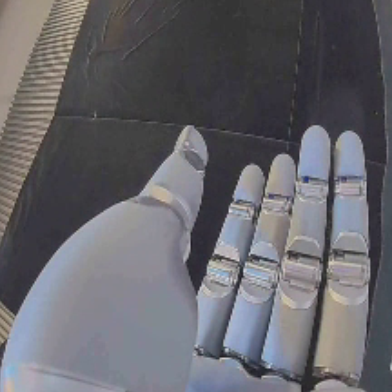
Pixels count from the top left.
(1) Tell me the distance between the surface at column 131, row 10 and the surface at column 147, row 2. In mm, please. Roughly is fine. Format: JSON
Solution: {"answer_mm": 82}
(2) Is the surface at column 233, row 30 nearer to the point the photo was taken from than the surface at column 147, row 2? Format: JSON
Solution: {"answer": true}
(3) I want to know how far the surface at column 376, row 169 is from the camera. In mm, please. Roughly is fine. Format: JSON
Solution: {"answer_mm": 608}
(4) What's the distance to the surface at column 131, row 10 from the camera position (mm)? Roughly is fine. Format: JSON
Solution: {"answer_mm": 987}
